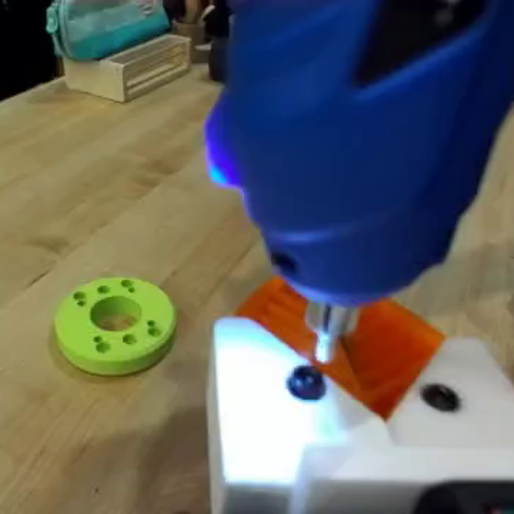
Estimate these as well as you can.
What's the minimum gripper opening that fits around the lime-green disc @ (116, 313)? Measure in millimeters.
86 mm
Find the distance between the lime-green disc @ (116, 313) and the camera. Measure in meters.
0.403 m
